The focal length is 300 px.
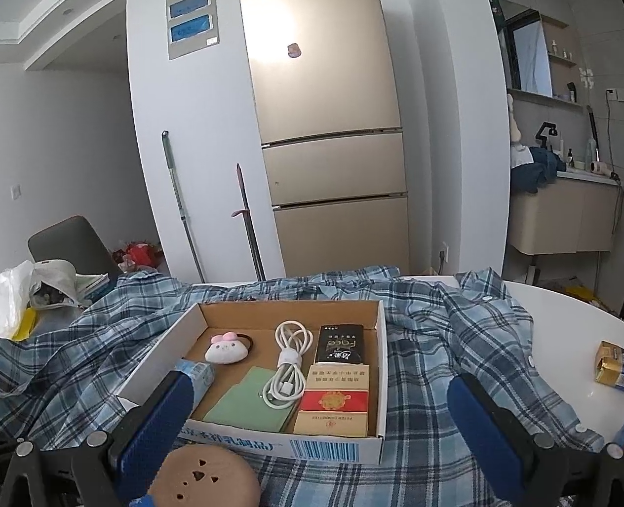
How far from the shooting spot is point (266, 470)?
188 millimetres

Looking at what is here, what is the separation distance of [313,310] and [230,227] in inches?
59.30

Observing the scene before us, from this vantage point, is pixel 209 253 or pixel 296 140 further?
pixel 209 253

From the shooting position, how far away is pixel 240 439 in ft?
0.634

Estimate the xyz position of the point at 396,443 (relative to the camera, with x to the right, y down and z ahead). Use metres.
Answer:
(0.067, 0.147, 0.198)

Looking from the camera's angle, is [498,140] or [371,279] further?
[498,140]

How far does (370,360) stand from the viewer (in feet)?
0.963

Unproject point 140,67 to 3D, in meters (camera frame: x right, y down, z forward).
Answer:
(-1.059, -1.192, 1.409)

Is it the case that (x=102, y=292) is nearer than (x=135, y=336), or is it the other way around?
(x=135, y=336)

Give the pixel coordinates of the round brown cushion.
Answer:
[204, 490]

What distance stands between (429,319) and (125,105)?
3.902m

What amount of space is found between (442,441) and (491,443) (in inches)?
6.65

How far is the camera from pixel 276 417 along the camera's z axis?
9.13 inches

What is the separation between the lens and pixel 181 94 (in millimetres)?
1478

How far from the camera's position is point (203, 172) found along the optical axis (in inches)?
64.76

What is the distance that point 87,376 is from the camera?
0.299m

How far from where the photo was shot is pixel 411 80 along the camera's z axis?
1.378 metres

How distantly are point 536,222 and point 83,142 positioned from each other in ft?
12.150
